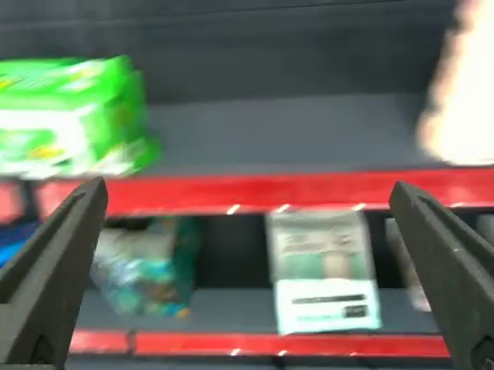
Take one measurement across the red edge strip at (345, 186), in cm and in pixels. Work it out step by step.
Real span ≈ 3.7 cm
Endpoints: (345, 173), (346, 208)
Span in the image = √((346 - 345)² + (208 - 173)²) = 35 px
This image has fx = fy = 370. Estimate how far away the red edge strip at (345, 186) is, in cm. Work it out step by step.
Depth = focal length × real span / span in the image = 370 × 3.7 / 35 = 39.1 cm
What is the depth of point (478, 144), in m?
0.34
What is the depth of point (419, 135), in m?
0.40
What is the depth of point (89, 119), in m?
0.33
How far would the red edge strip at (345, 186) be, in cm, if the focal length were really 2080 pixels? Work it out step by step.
Depth = focal length × real span / span in the image = 2080 × 3.7 / 35 = 219.9 cm
